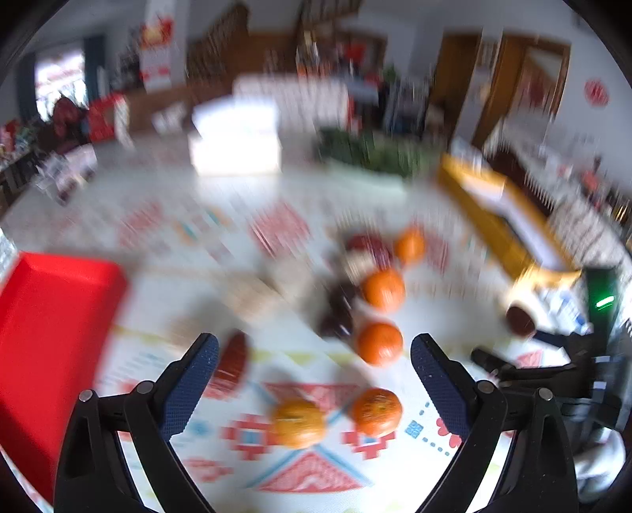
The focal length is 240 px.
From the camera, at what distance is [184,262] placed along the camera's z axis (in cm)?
21.6

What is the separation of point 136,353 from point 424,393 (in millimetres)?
230

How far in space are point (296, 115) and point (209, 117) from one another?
0.533m

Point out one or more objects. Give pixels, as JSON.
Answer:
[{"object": "red box", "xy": [51, 336]}]

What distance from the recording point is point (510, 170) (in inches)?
43.84

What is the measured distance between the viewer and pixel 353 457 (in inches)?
4.78

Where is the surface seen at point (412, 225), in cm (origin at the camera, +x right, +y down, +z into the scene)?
(13.2, -5.5, 30.7)

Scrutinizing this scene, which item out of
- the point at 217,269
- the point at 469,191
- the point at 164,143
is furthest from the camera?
the point at 164,143

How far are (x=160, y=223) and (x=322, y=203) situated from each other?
211 millimetres

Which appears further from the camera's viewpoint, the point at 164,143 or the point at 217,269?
the point at 164,143

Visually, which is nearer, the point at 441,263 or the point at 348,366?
the point at 348,366

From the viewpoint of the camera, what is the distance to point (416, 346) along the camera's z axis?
0.328 feet

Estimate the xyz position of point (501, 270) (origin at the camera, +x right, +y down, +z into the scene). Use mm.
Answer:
(266, 6, 272)

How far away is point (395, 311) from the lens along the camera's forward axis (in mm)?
209

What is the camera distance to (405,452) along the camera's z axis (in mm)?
124

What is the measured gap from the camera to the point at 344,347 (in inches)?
7.07

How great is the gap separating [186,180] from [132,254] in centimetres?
16.4

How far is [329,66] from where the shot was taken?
6.811 feet
